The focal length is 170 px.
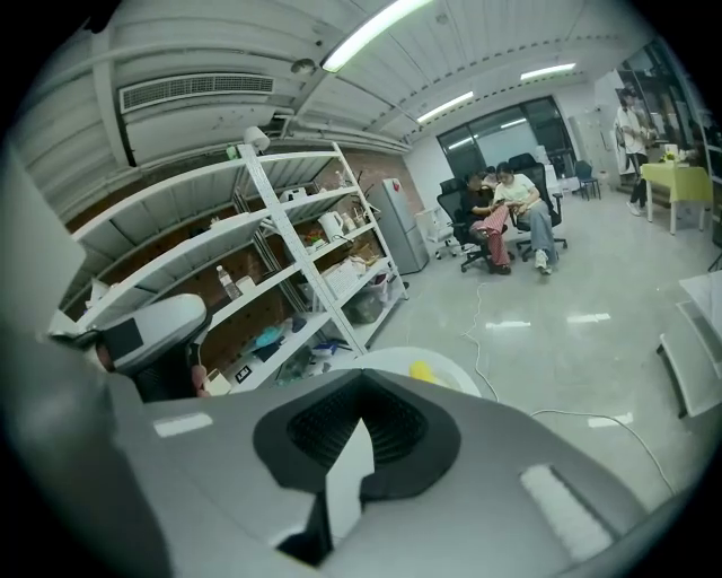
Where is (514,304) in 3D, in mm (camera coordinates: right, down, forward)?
(1222, 143, 1103)

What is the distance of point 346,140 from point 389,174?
145.8 centimetres

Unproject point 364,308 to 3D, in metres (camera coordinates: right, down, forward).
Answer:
(0.015, 0.202, 1.539)

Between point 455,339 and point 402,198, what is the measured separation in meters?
2.133

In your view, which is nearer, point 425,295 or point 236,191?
point 236,191

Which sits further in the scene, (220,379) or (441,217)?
(441,217)

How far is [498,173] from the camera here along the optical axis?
1325 millimetres

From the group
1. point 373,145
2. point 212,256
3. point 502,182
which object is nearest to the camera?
point 212,256

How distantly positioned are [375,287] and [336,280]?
0.445 m

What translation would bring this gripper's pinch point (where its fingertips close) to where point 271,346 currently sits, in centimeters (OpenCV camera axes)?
(-57.8, 32.5, 86.9)

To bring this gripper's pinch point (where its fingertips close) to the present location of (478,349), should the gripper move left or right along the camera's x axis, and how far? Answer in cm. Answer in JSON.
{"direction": "right", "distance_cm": 78.4}

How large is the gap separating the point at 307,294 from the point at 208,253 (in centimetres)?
93.9

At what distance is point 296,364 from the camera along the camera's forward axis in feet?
4.275

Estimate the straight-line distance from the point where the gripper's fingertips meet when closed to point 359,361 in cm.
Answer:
47.3

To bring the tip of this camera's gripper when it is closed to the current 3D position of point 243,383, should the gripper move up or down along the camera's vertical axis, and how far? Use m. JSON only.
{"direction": "down", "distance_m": 0.514}

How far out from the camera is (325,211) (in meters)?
1.995

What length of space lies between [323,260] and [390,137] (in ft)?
12.249

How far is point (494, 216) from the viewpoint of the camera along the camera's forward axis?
4.350 feet

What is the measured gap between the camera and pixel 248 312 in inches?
53.11

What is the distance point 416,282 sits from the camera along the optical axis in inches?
90.96

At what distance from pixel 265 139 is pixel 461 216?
2.137m

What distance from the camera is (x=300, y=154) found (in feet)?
3.842

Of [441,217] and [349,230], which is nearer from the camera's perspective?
[349,230]

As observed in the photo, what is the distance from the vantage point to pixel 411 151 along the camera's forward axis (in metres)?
3.813

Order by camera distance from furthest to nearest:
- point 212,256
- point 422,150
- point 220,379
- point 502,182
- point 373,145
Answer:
point 422,150 → point 373,145 → point 502,182 → point 212,256 → point 220,379

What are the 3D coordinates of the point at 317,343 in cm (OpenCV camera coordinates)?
(-46.8, 58.5, 166.1)

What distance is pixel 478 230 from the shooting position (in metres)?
1.368
